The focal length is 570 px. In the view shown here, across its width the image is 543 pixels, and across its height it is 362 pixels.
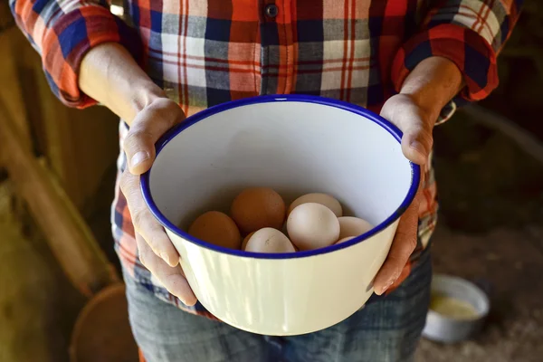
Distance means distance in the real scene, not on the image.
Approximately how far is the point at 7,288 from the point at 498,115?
1.40m

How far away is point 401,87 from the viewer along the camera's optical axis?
23.0 inches

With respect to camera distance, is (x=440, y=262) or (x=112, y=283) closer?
(x=112, y=283)

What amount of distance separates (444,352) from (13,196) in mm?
996

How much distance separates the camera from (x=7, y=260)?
42.7 inches

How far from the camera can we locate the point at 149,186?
431mm

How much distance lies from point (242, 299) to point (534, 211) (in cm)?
146

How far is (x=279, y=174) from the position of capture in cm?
55

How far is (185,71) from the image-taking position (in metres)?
0.57

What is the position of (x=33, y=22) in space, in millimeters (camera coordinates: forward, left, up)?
(622, 260, 173)

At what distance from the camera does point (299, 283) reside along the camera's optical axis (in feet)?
1.28

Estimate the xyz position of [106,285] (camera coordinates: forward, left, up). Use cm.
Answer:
(118, 34, -22)

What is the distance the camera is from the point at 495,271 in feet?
4.96

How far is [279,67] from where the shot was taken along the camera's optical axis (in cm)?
55

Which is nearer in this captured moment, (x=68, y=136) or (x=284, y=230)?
(x=284, y=230)

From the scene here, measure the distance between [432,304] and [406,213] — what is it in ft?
3.41

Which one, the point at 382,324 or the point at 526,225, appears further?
the point at 526,225

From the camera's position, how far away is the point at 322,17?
21.5 inches

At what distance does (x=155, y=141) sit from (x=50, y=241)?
79 centimetres

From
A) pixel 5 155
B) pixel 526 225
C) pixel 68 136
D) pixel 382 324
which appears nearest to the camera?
pixel 382 324

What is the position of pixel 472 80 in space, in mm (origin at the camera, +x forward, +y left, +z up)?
(585, -207, 104)

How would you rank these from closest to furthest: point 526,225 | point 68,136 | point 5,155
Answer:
point 5,155 < point 68,136 < point 526,225

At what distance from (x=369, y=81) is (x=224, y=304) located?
0.29m
